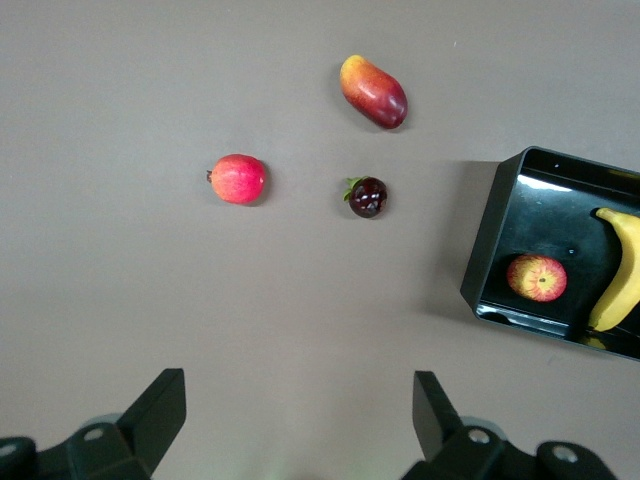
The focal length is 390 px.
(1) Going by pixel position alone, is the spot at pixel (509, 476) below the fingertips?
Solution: yes
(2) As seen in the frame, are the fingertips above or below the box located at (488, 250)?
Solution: below
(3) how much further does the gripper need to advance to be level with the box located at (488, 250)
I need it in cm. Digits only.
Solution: 37.6
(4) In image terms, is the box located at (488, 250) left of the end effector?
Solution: no
